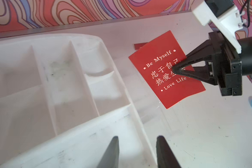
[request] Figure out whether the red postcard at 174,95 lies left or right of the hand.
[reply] Right
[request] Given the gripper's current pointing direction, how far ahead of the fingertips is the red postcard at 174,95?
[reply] Approx. 0.185 meters
